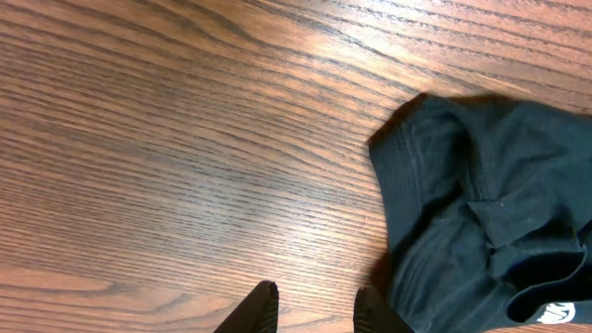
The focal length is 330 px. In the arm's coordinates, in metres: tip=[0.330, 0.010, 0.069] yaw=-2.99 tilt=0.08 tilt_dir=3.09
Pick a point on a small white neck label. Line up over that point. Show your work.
Small white neck label: at (558, 314)
Where the gripper would land: (305, 179)
Error right in the picture: about 0.161 m
Error up in the picture: about -0.094 m
Picture right, in the arm's axes = (cos(yaw), sin(yaw)) = (cos(-2.99), sin(-2.99)) = (-0.989, -0.151)
Picture up, in the arm's axes = (-sin(yaw), cos(yaw)) = (0.151, -0.989)
Move = error right * picture right + error up * picture up = 0.161 * (-0.989, -0.151) + (-0.094) * (0.151, -0.989) = (-0.173, 0.069) m
New position = tip + move = (0.330, 0.010) + (-0.173, 0.069) = (0.157, 0.079) m
Distance to move = sqrt((-0.173)^2 + 0.069^2) = 0.186 m
Lined up before the move (within 0.02 m)? 0.186 >= 0.02, so no
